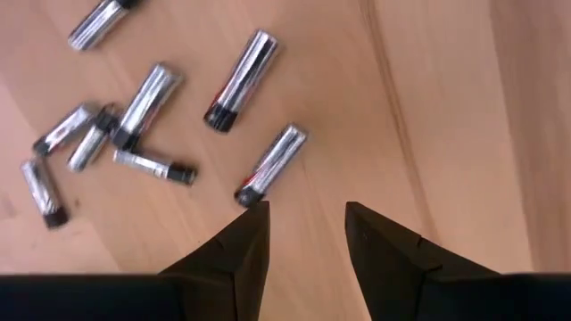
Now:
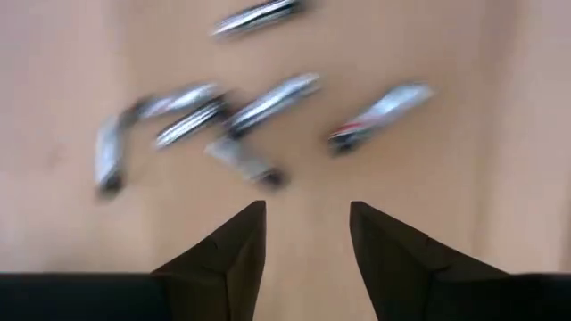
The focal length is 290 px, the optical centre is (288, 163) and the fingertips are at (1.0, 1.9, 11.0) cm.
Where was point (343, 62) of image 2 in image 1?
[197, 44]
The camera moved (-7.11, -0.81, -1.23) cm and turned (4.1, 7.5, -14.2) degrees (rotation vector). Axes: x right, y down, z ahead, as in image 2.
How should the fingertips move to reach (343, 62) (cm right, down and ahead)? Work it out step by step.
In image 1: (197, 44)
Lens distortion: small
With the camera's turn undone = (197, 44) rotated by (-4.1, -7.5, 14.2) degrees = (188, 39)
Disparity in x = 188 - 343 = -155 px
Pixels from centre = 188 - 288 = -100 px
Depth = (focal length * move right - pixels from centre * move ahead) / disparity = (290 * (-7.11) - (-100) * (-1.23)) / (-155) = (-2061.9 - 123) / (-155) = -2184.9 / (-155) = 14.1 cm
Right of the camera = (x - centre x) * depth / focal length = (343 - 288) * 14.1 / 290 = 2.7 cm
Down from the camera = (y - centre y) * depth / focal length = (62 - 163) * 14.1 / 290 = -4.9 cm
Offset = (right, down, depth) - fingertips = (2.7, -4.9, 14.1) - (1.0, 1.9, 11.0) = (1.7, -6.8, 3.1) cm
Between the fingers? no
